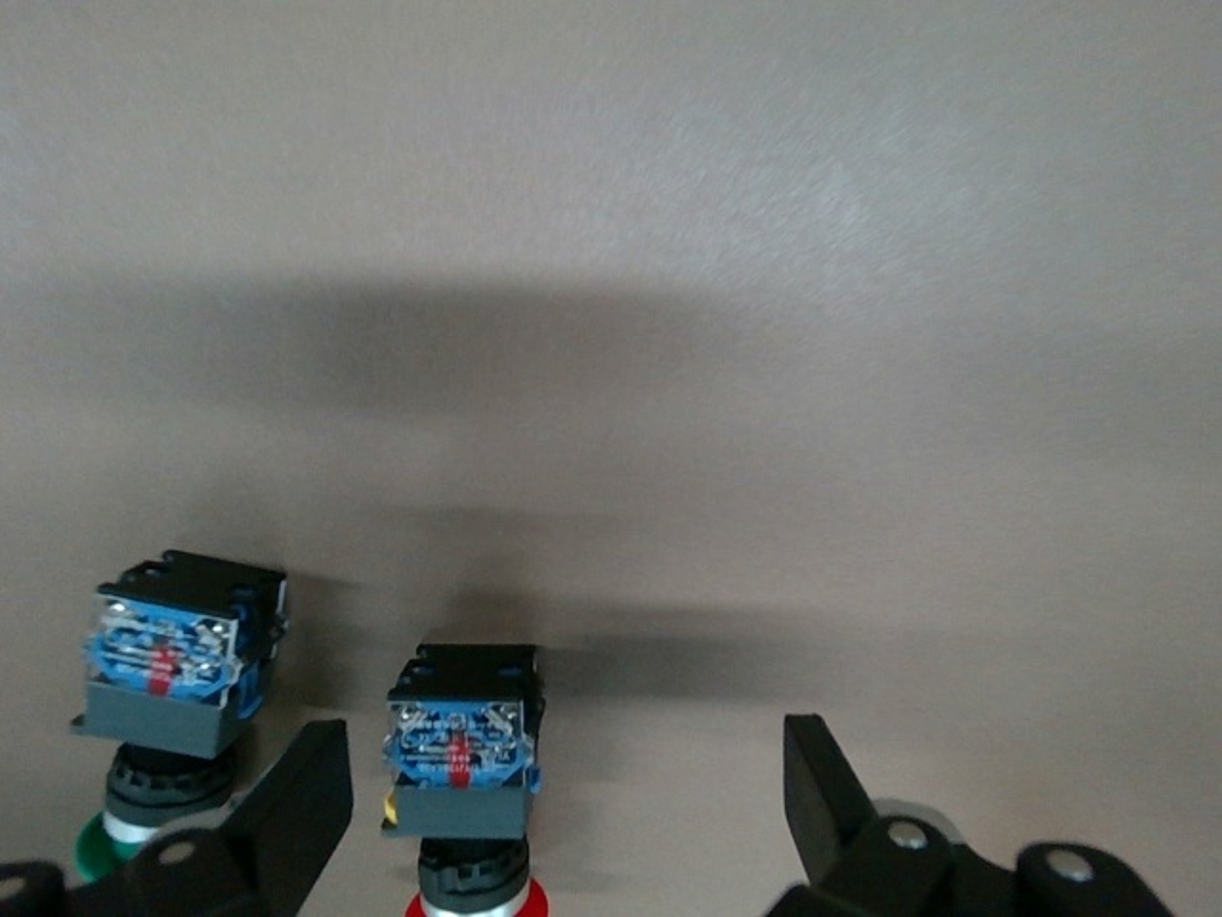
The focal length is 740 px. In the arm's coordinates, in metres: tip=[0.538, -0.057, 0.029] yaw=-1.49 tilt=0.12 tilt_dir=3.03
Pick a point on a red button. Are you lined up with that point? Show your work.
Red button: pixel (463, 742)
Going straight down, the gripper lands at: (577, 652)
Offset right in the image ≈ -0.026 m
Offset up in the image ≈ -0.010 m
Image right, in the arm's axes = (cos(yaw), sin(yaw)) = (cos(-1.49), sin(-1.49)) = (0.081, -0.997)
Image up, in the arm's axes = (-sin(yaw), cos(yaw)) = (0.997, 0.081)
Move = offset right · image right + offset up · image up = -0.026 · (0.081, -0.997) + (-0.010) · (0.997, 0.081) = (-0.012, 0.025) m
Target = tip + move = (0.538, -0.057) + (-0.012, 0.025) = (0.526, -0.032) m
Distance to move = √((-0.012)² + 0.025²) = 0.028 m
Lined up (within 0.02 m)? 0.028 ≥ 0.02, so no
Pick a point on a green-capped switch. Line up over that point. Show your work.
Green-capped switch: pixel (170, 671)
Going straight down, the gripper lands at: (577, 652)
Offset right in the image ≈ -0.094 m
Offset up in the image ≈ 0.009 m (as if seen from straight overhead; perspective puts the point's pixel below the landing spot)
Image right, in the arm's axes = (cos(yaw), sin(yaw)) = (cos(-1.49), sin(-1.49)) = (0.081, -0.997)
Image up, in the arm's axes = (-sin(yaw), cos(yaw)) = (0.997, 0.081)
Move = offset right · image right + offset up · image up = -0.094 · (0.081, -0.997) + 0.009 · (0.997, 0.081) = (0.001, 0.094) m
Target = tip + move = (0.538, -0.057) + (0.001, 0.094) = (0.539, 0.037) m
Distance to move = √(0.001² + 0.094²) = 0.094 m
Lined up before the move (within 0.02 m)? 0.094 ≥ 0.02, so no
